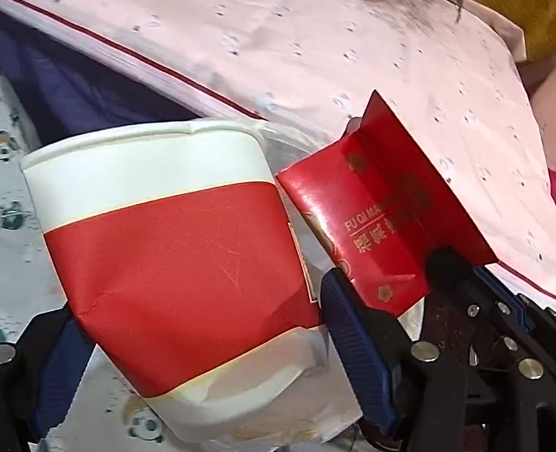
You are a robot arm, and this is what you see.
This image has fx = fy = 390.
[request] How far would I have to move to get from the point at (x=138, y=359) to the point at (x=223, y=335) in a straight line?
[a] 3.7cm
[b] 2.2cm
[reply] b
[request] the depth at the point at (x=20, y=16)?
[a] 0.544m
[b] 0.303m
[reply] b
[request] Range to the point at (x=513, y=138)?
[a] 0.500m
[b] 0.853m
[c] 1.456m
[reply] a
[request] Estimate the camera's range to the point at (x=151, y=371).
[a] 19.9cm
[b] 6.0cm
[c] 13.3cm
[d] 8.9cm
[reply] d
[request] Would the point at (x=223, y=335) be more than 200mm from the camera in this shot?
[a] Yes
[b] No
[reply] b
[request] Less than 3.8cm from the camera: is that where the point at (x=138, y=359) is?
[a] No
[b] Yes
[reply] a
